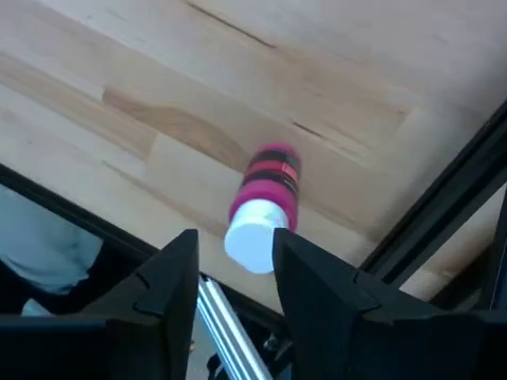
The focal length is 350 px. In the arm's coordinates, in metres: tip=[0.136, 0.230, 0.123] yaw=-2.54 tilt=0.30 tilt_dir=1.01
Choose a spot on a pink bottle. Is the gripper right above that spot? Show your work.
Pink bottle: pixel (262, 206)
Spot straight below the gripper: (283, 126)
Gap right in the image ~ 0.000 m
Gap up in the image ~ -0.012 m
Image right, in the arm's axes = (cos(yaw), sin(yaw)) = (cos(-2.54), sin(-2.54)) = (-0.824, -0.566)
Image up, in the arm's axes = (-sin(yaw), cos(yaw)) = (0.566, -0.824)
Move = gap right * image right + gap up * image up = 0.000 * (-0.824, -0.566) + (-0.012) * (0.566, -0.824) = (-0.007, 0.010) m
Goal = tip + move = (0.136, 0.230) + (-0.007, 0.010) = (0.129, 0.240) m
Length of the move = sqrt((-0.007)**2 + 0.010**2) = 0.012 m
Lined up (within 0.02 m)? 0.012 < 0.02, so yes
